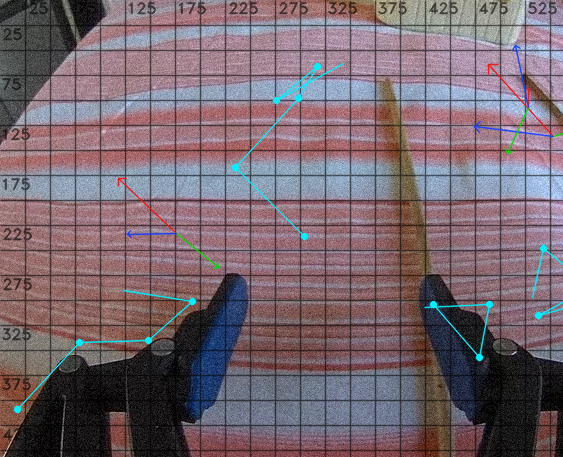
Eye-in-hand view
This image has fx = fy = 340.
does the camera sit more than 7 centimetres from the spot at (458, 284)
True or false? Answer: True.
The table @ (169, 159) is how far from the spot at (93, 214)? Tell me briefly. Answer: Around 5.7 centimetres.
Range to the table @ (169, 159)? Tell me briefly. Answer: Its depth is about 19.3 centimetres.
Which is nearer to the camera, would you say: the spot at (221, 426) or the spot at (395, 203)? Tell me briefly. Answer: That's the spot at (221, 426).
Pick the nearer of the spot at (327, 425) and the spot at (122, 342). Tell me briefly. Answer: The spot at (327, 425), I think.
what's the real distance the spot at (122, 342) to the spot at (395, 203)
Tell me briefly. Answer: About 14.8 centimetres apart.
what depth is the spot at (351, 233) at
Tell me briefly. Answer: Depth: 15.6 centimetres.
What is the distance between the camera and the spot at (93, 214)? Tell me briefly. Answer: I'd estimate 17.7 centimetres.
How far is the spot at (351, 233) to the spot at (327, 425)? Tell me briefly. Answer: About 8.7 centimetres apart.
